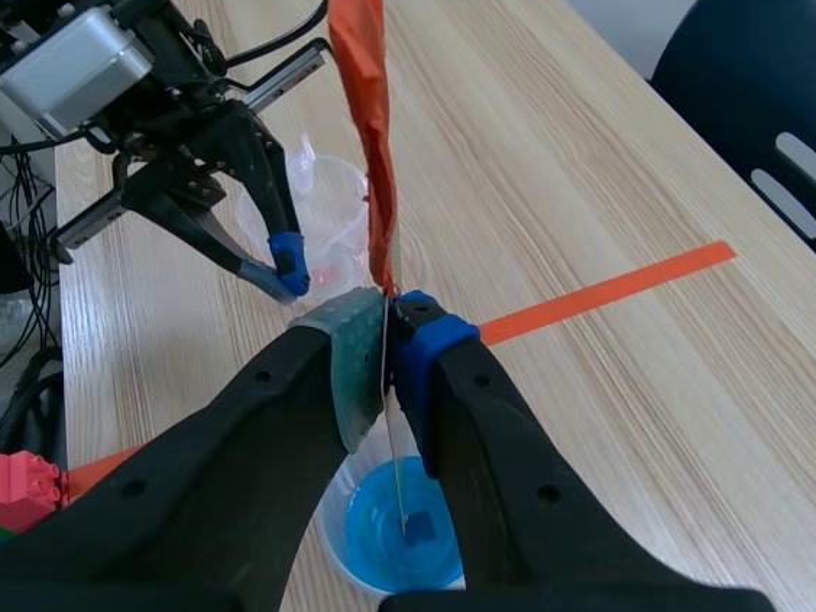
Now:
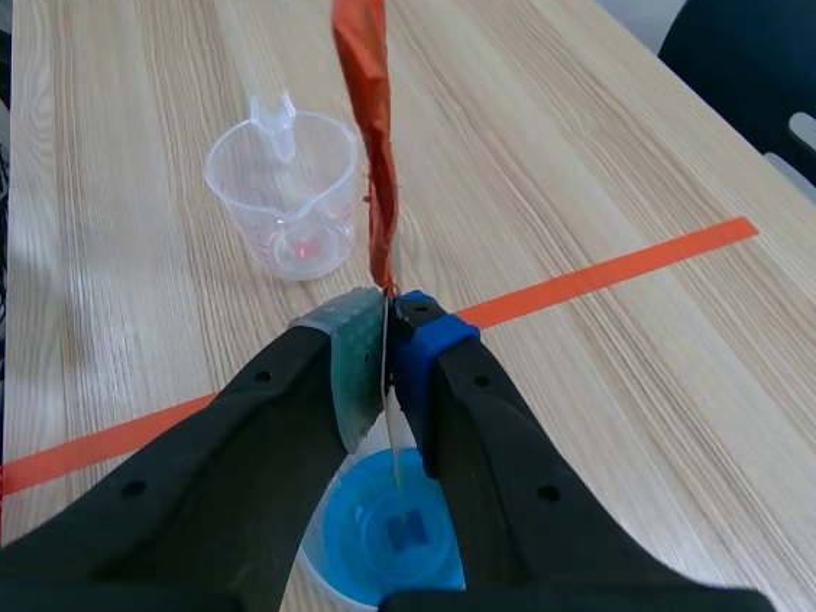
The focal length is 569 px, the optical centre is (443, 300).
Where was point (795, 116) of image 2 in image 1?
[780, 135]
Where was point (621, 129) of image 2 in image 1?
[613, 156]
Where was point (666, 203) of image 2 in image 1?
[652, 228]
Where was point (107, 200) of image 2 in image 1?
[145, 229]
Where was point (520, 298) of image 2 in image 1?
[517, 319]
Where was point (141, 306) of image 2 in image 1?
[179, 327]
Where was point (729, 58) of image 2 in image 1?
[721, 79]
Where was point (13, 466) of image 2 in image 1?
[78, 472]
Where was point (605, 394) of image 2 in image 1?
[592, 406]
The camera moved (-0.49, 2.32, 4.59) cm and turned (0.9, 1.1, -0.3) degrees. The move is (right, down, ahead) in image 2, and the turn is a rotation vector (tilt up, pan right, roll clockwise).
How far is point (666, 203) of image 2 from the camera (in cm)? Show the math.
In image 1: (652, 228)
Lens distortion: small
Corrected for the turn = (652, 228) rotated by (-0.9, -1.1, 0.3) degrees = (640, 239)
Parallax in y = 239 - 203 = 36 px
Pixels from centre = 239 - 300 = -61 px
Depth = (focal length × move down - pixels from centre × move ahead) / parallax = (569 × 2.32 - (-61) × 4.59) / 36 = (1320.08 - (-279.99)) / 36 = 1600.07 / 36 = 44.4 cm
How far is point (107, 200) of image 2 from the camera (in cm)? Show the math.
In image 1: (145, 229)
Lens distortion: small
Corrected for the turn = (145, 229) rotated by (-0.9, -1.1, 0.3) degrees = (132, 236)
Parallax in y = 236 - 200 = 36 px
Pixels from centre = 236 - 300 = -64 px
Depth = (focal length × move down - pixels from centre × move ahead) / parallax = (569 × 2.32 - (-64) × 4.59) / 36 = (1320.08 - (-293.76)) / 36 = 1613.84 / 36 = 44.8 cm
